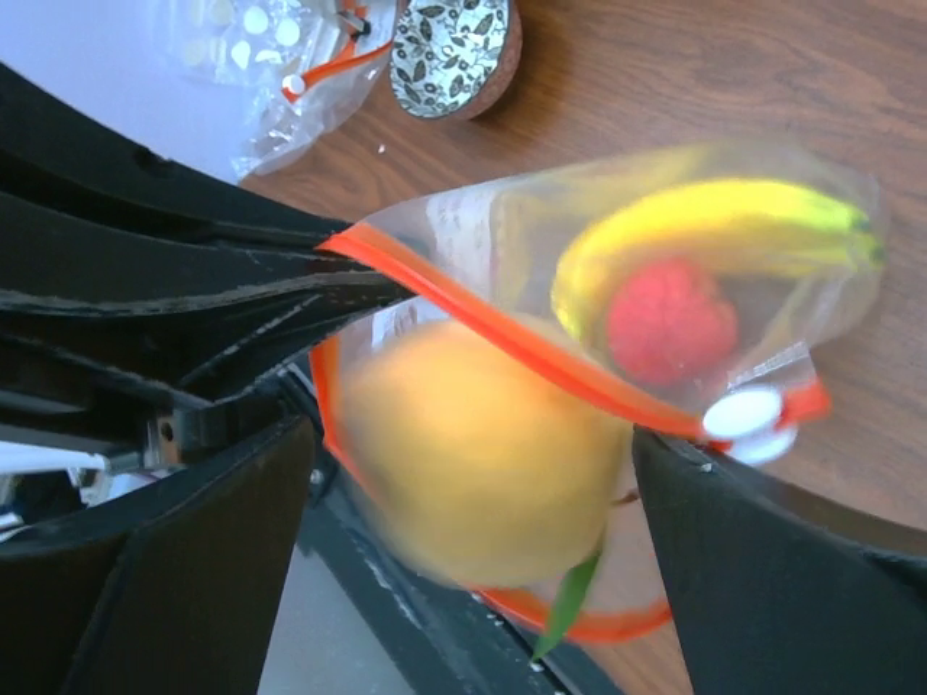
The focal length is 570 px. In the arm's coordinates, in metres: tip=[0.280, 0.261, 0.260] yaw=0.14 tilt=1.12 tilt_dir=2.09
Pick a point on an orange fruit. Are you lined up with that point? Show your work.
Orange fruit: pixel (478, 451)
Going straight down, the gripper lands at: (469, 425)
Offset right in the image ≈ 0.010 m
Offset up in the image ≈ -0.005 m
Image right, in the arm's axes = (cos(yaw), sin(yaw)) = (cos(0.14), sin(0.14)) = (0.990, 0.140)
Image up, in the arm's axes = (-sin(yaw), cos(yaw)) = (-0.140, 0.990)
Move = offset right × image right + offset up × image up = 0.010 × (0.990, 0.140) + (-0.005) × (-0.140, 0.990) = (0.011, -0.004) m
Target = tip + move = (0.280, 0.261) + (0.011, -0.004) = (0.291, 0.257) m
Distance to move = √(0.011² + (-0.004)²) = 0.012 m
Lined up (within 0.02 m)? 0.012 < 0.02, so yes
